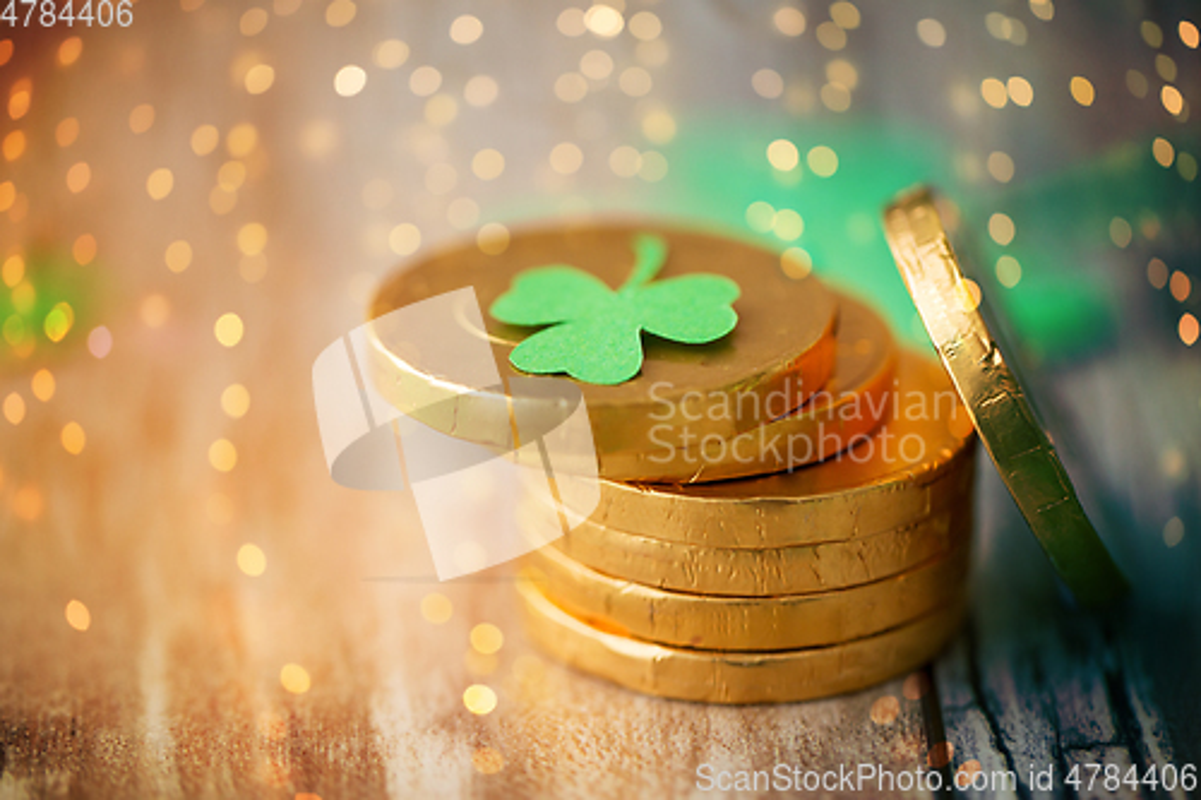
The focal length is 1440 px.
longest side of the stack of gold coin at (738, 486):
5.3 centimeters.
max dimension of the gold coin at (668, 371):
3.8 centimeters.
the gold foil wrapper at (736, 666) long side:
3.4 centimeters.
